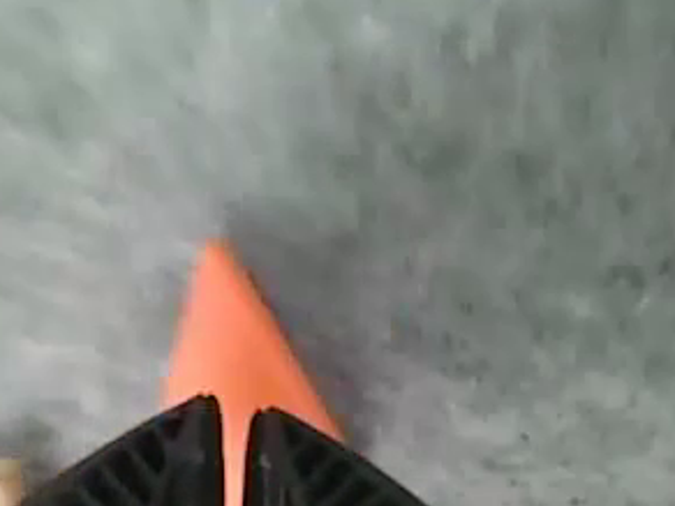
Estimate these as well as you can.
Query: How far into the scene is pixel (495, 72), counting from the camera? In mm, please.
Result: 142mm
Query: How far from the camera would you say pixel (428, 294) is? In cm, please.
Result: 14.5cm
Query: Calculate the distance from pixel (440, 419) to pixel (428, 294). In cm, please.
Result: 1.8cm
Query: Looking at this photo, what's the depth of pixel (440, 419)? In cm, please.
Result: 14.7cm
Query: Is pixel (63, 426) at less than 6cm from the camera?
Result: nope
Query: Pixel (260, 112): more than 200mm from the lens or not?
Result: nope
